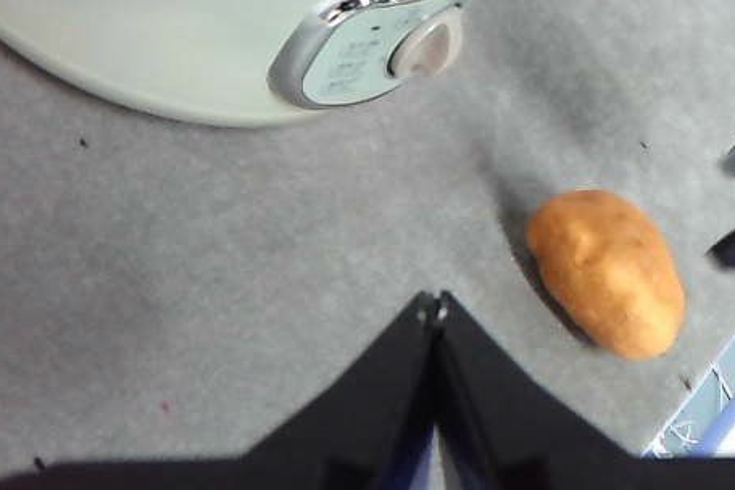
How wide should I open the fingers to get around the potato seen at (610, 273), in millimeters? 65
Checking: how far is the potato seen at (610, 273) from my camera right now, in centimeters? 36.0
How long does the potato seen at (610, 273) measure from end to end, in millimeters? 95
